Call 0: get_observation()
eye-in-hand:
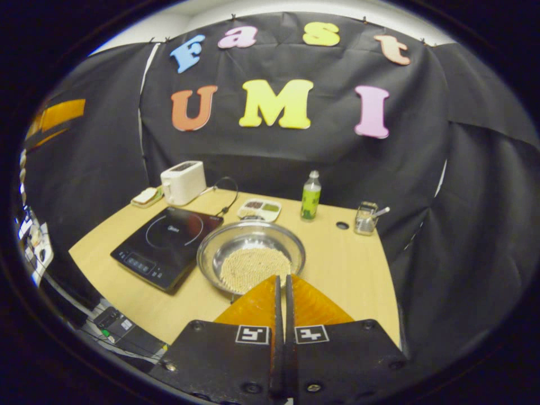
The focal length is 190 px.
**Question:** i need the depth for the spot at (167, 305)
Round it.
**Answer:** 32 centimetres.

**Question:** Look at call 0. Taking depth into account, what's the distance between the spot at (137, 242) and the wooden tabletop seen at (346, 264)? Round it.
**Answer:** 64 centimetres.

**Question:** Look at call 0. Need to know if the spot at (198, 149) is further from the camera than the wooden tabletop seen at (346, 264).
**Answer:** Yes.

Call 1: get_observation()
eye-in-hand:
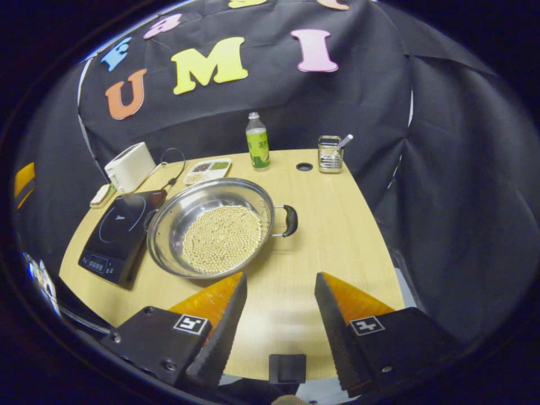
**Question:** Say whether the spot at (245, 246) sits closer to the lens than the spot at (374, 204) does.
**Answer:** Yes.

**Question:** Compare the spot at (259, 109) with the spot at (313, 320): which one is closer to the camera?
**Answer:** The spot at (313, 320).

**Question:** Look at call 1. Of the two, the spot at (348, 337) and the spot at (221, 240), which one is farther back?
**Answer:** The spot at (221, 240).

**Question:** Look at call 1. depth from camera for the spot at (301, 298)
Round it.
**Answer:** 25 centimetres.

